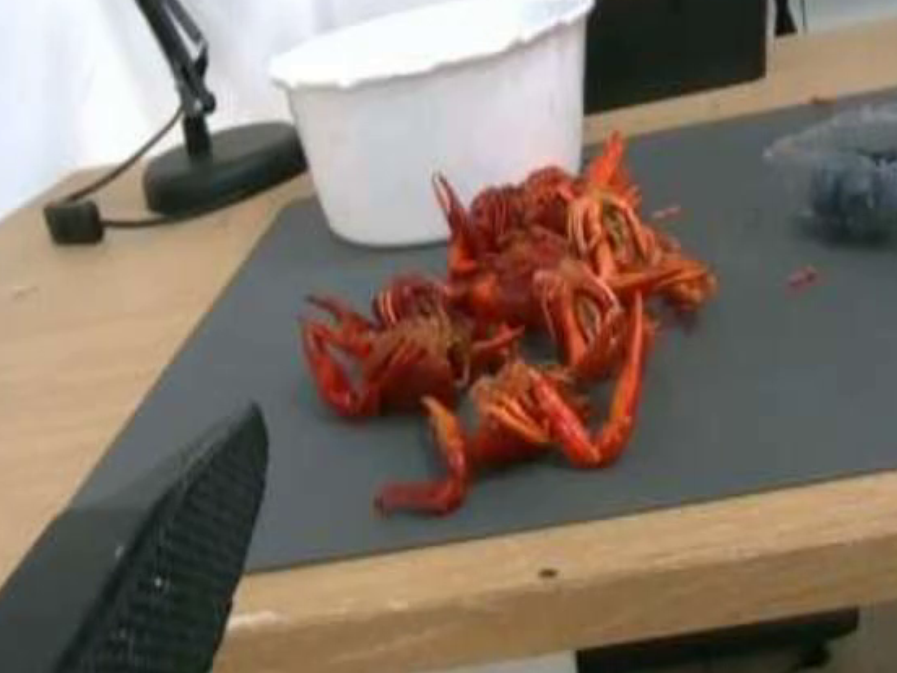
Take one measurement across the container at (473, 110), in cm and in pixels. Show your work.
Actual size ≈ 18.5 cm
Opposite edges: (308, 157), (582, 80)
Size in pixels = √((582 − 308)² + (157 − 80)²) = 285 px
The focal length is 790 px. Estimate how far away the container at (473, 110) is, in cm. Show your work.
Depth = focal length × actual size ÷ size in pixels = 790 × 18.5 ÷ 285 = 51.3 cm
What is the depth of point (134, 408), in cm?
40.9
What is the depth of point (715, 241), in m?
0.448
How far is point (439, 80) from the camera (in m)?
0.464
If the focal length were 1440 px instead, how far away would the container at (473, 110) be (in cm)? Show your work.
Depth = focal length × actual size ÷ size in pixels = 1440 × 18.5 ÷ 285 = 93.5 cm
